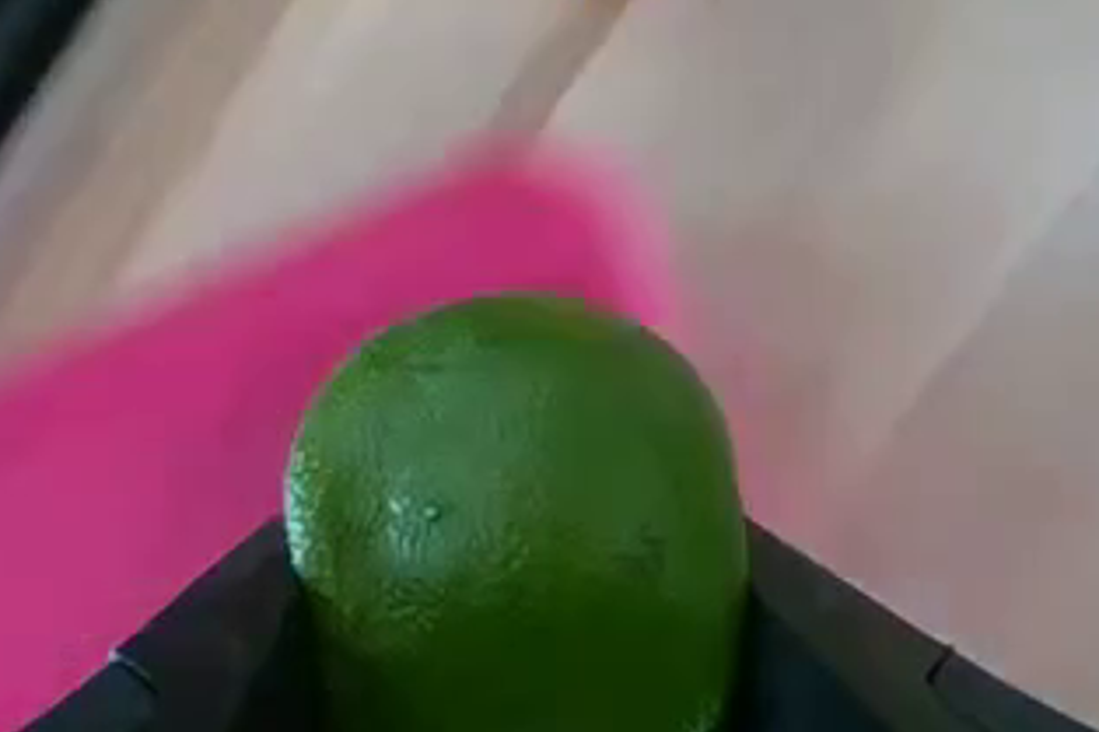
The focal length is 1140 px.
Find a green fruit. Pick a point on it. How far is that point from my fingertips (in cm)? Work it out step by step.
Where the fingertips would meet: pixel (501, 575), depth ~ 11.0 cm
Green fruit: pixel (516, 520), depth ~ 8.5 cm
Forward = object depth - fingertip depth = 8.5 - 11.0 = -2.5 cm
Right of the fingertips ~ -0.1 cm
Down from the fingertips ~ -0.8 cm
Total distance = sqrt(forward**2 + right**2 + down**2) = sqrt((-2.5)**2 + (-0.1)**2 + (-0.8)**2) = 2.6 cm
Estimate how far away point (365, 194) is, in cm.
23.1
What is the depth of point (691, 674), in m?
0.083
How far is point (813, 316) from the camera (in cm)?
21.3
